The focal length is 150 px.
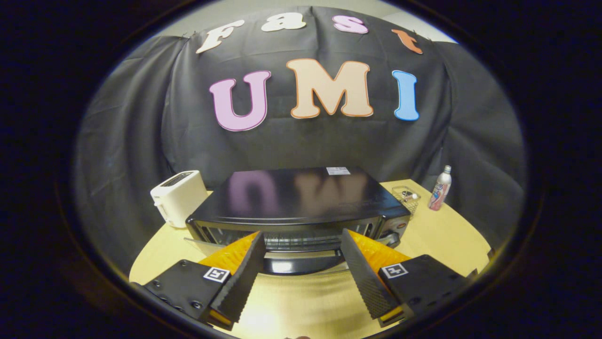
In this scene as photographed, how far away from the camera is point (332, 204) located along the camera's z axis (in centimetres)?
21.5

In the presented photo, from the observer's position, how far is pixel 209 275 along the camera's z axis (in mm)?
56

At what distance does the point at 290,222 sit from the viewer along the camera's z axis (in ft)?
0.59

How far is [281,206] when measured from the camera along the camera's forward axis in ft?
0.70

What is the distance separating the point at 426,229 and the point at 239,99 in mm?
887

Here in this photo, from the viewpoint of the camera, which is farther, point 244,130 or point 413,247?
point 244,130

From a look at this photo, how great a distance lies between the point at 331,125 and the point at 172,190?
637mm

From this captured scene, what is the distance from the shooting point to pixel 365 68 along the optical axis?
472mm

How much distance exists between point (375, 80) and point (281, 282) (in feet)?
2.81

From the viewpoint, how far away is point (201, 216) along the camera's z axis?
18.0 centimetres

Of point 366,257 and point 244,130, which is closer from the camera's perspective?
point 366,257

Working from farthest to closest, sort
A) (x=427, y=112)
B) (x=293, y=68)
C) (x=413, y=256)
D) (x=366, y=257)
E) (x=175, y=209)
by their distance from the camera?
(x=427, y=112)
(x=293, y=68)
(x=175, y=209)
(x=413, y=256)
(x=366, y=257)

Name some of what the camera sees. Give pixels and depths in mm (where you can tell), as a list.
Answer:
- pale wooden desk [442,235]
- black glossy metal toaster oven [301,202]: 223 mm

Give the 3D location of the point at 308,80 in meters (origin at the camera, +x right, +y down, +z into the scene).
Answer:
(0.016, -0.437, 0.508)

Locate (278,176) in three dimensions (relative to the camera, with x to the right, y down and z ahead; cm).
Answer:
(-5.5, 0.1, 32.6)

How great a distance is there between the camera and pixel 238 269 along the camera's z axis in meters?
0.07

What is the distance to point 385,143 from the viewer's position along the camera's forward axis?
2.074 ft

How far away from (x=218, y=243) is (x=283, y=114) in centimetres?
55.5
